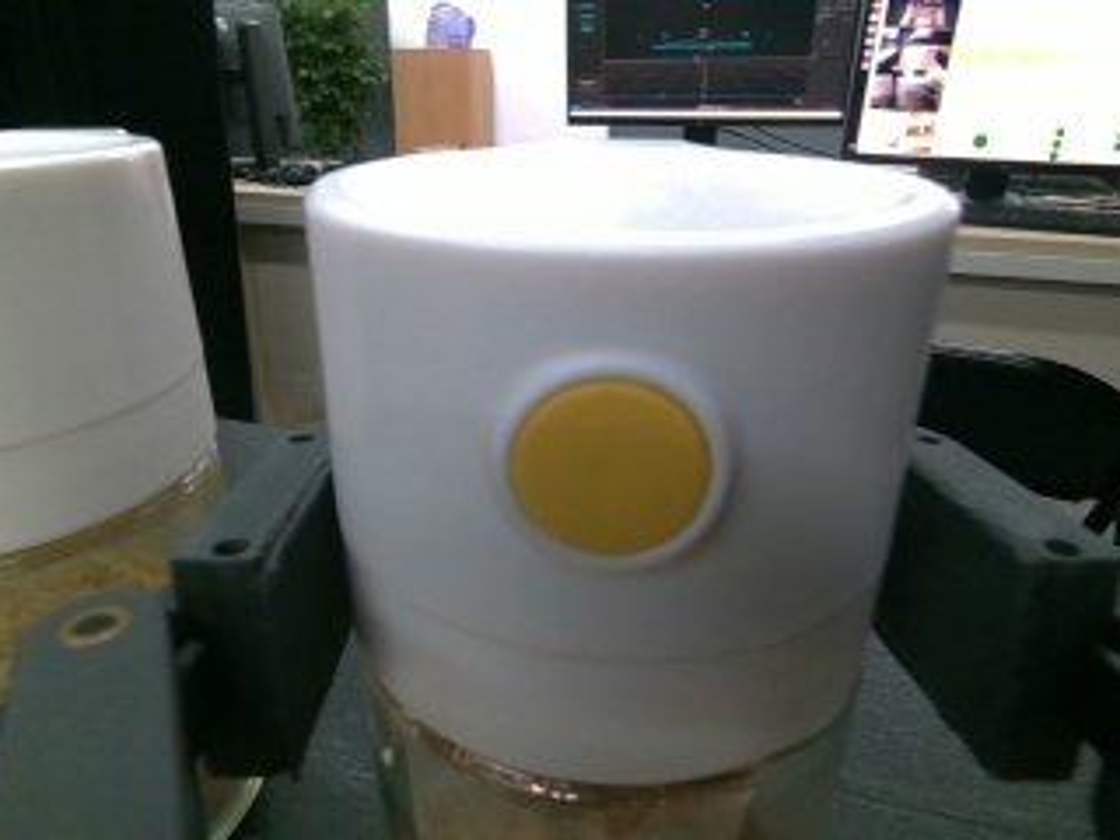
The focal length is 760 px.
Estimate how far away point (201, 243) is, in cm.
132.4
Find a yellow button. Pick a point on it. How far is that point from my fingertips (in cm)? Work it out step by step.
Where the fingertips would meet: pixel (596, 461), depth ≈ 11.2 cm
Yellow button: pixel (607, 456), depth ≈ 5.5 cm
Forward = object depth - fingertip depth = 5.5 - 11.2 = -5.7 cm
Right of the fingertips ≈ -0.4 cm
Down from the fingertips ≈ -0.4 cm
Distance = √(forward² + right² + down²) = √((-5.7)² + (-0.4)² + (-0.4)²) = 5.7 cm
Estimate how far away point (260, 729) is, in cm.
7.0
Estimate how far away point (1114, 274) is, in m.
1.22
